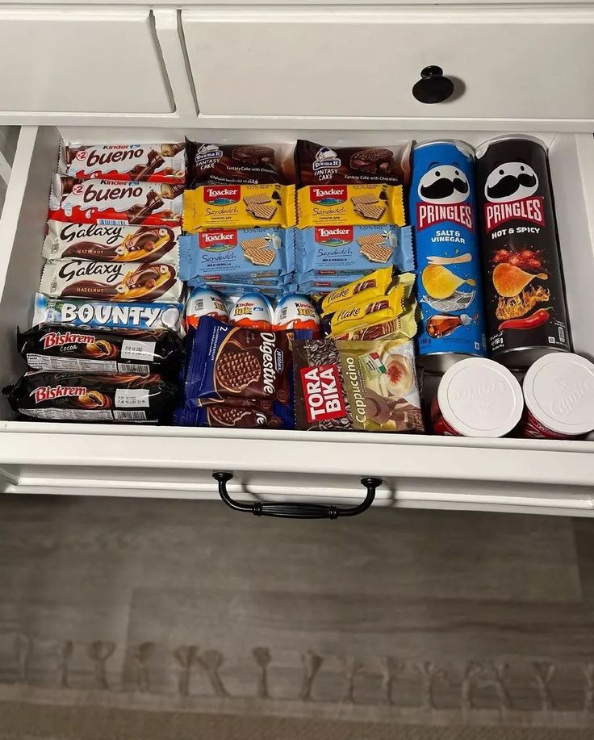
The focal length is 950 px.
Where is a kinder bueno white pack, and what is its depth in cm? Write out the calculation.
Position in the image: (115, 201)
Opposite edges: (49, 199), (181, 204)
Apparent size = √((181 - 49)² + (204 - 199)²) = 132 px
Real size ≈ 13.7 cm
Depth = focal length · real size / apparent size = 950 · 13.7 / 132 = 98.6 cm
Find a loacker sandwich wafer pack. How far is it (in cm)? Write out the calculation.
Position in the image: (352, 249)
Opposite edges: (296, 252), (412, 247)
Apparent size = √((412 - 296)² + (252 - 247)²) = 116 px
Real size ≈ 11.5 cm
Depth = focal length · real size / apparent size = 950 · 11.5 / 116 = 94.2 cm
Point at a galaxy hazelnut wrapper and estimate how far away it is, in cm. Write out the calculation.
Position in the image: (110, 281)
Opposite edges: (41, 278), (181, 284)
Apparent size = √((181 - 41)² + (284 - 278)²) = 140 px
Real size ≈ 14.2 cm
Depth = focal length · real size / apparent size = 950 · 14.2 / 140 = 96.4 cm
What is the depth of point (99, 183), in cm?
98.9
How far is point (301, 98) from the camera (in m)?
0.87
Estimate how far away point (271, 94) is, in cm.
86.2
